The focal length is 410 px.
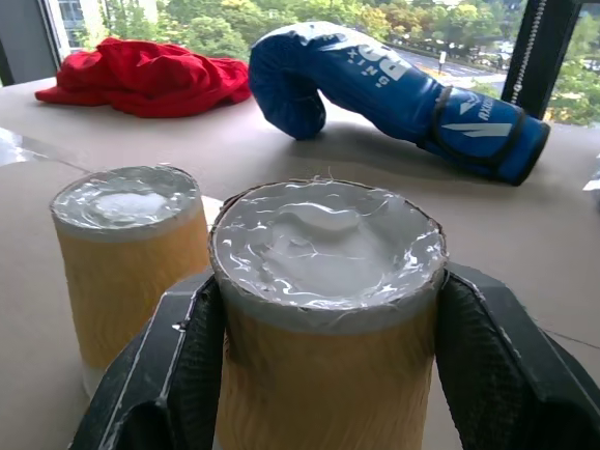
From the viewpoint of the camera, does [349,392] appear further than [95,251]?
No

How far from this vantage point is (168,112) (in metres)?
0.487

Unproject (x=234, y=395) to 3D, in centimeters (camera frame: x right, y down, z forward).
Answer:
(-1.5, 3.8, 9.0)

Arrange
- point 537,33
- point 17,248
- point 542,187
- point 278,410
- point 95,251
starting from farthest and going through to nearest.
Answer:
1. point 537,33
2. point 542,187
3. point 17,248
4. point 95,251
5. point 278,410

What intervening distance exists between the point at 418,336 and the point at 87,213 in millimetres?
110

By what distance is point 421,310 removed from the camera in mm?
81

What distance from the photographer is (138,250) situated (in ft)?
0.429

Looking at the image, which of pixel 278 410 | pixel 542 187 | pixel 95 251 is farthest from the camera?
pixel 542 187

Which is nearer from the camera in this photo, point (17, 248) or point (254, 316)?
point (254, 316)

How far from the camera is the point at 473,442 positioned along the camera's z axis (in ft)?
0.243

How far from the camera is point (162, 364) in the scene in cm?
6.2

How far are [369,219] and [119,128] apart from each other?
436mm

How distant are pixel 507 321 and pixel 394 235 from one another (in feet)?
0.106

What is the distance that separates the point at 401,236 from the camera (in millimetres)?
95

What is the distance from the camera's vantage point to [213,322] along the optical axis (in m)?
0.086

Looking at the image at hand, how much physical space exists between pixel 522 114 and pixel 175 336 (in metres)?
0.357

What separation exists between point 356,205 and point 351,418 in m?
0.050

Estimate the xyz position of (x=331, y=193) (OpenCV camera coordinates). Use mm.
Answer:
(8, -8, 108)

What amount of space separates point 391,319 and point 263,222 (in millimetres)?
39

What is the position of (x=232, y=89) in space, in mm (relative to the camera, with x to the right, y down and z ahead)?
(-84, -169, 509)

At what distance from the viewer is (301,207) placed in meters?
0.103

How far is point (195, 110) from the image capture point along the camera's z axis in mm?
491
